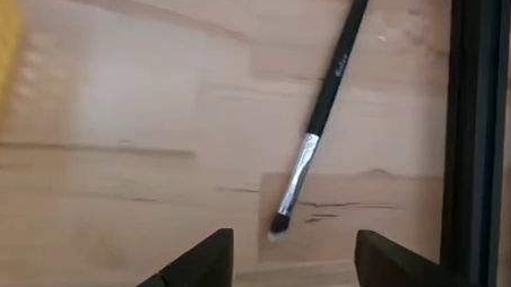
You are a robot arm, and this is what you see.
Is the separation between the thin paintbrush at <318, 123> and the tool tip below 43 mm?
Nope.

